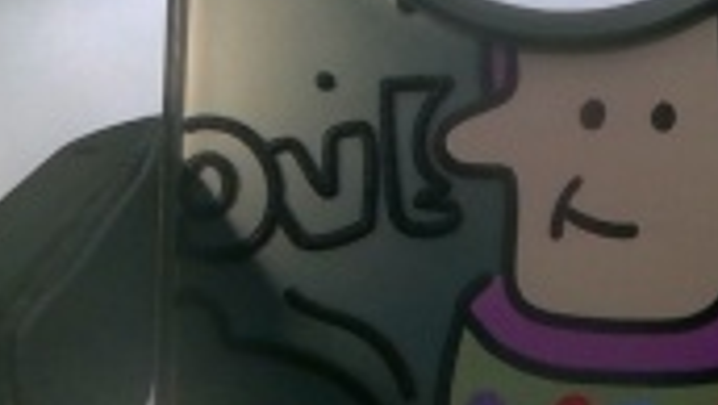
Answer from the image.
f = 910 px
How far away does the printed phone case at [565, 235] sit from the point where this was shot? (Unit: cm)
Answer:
Somewhere near 7.4 cm.
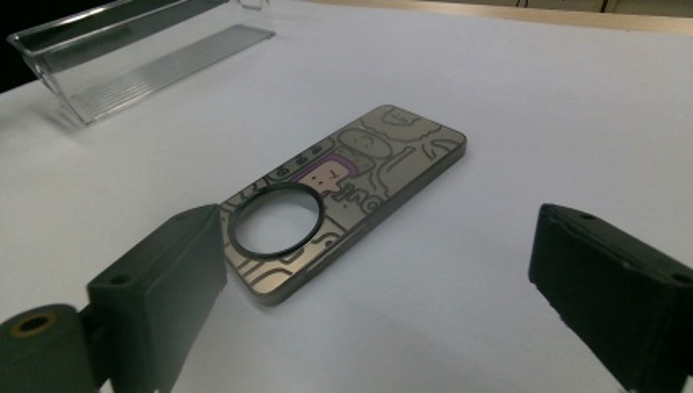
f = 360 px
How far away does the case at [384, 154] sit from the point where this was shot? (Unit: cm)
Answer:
Somewhere near 23.3 cm.
